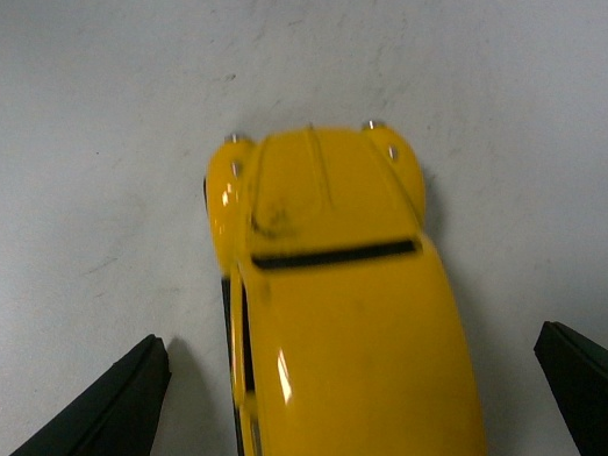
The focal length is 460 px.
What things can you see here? A toy car, a pale grey surface, and two dark gripper fingertips at the edges.
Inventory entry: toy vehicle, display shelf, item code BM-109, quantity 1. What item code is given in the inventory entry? BM-109
Give me the depth of the surface at (178,121). (Unit: m) About 0.120 m
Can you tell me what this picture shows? A yellow toy car with rounded fenders sits on a pale grey surface, seen from above between two dark gripper fingers.
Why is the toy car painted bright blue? It isn't blue; it's yellow.
Need depth of the yellow beetle toy near (342,314) from the camera. (Unit: m) About 0.080 m
